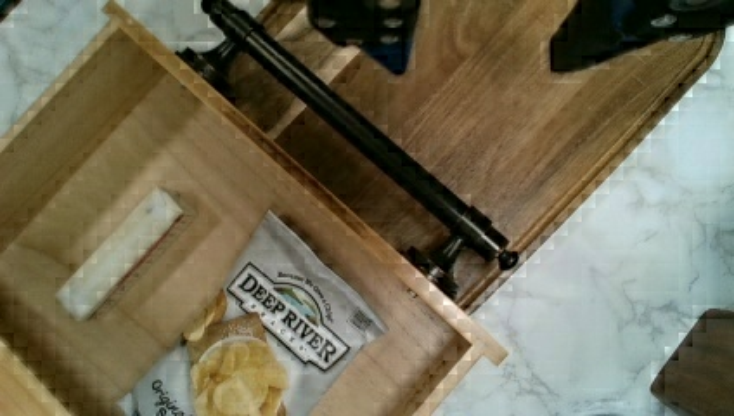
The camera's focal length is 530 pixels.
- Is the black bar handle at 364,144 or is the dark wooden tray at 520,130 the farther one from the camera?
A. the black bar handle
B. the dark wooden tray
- B. the dark wooden tray
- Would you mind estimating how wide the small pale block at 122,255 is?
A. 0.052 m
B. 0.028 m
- B. 0.028 m
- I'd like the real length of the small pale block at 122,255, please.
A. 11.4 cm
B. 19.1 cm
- A. 11.4 cm
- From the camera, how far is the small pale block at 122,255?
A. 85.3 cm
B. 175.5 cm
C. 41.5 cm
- C. 41.5 cm
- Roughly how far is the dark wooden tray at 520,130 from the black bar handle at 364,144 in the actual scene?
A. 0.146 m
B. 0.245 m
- A. 0.146 m
